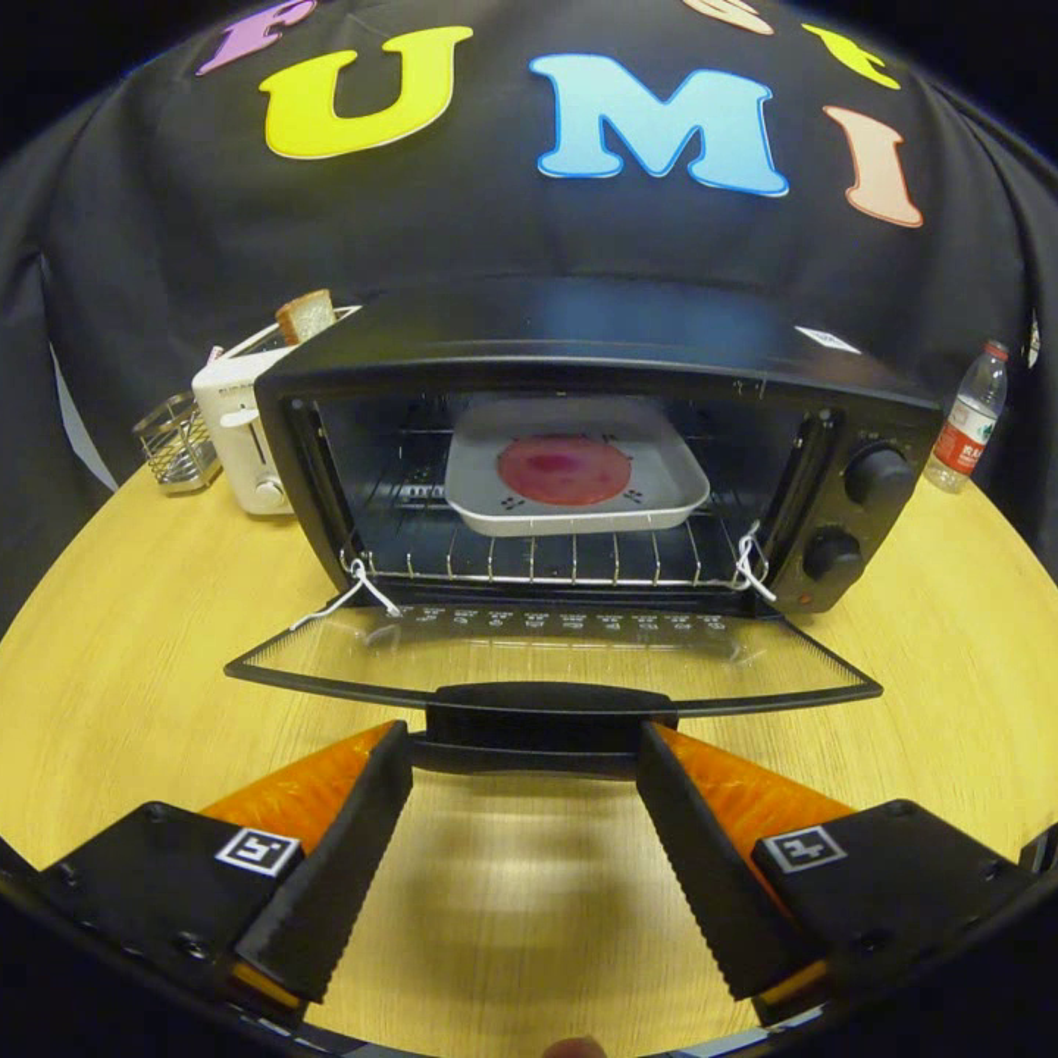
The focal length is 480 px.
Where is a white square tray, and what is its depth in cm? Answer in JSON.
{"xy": [492, 507], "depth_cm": 26.3}
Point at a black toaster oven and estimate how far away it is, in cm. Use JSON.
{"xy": [609, 353], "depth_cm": 15.6}
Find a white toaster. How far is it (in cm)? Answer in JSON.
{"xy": [241, 432], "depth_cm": 26.8}
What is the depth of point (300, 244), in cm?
45.6
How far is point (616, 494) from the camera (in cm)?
27.6
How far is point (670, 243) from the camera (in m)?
0.489
